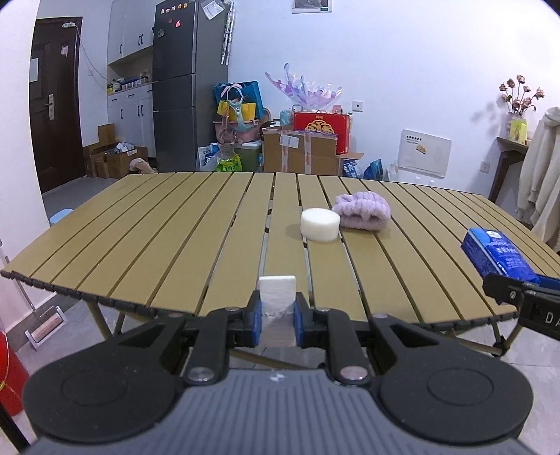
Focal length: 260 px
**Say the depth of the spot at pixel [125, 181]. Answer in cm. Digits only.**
68.2

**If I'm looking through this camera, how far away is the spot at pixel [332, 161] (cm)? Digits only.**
164.1

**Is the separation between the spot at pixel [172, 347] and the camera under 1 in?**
No

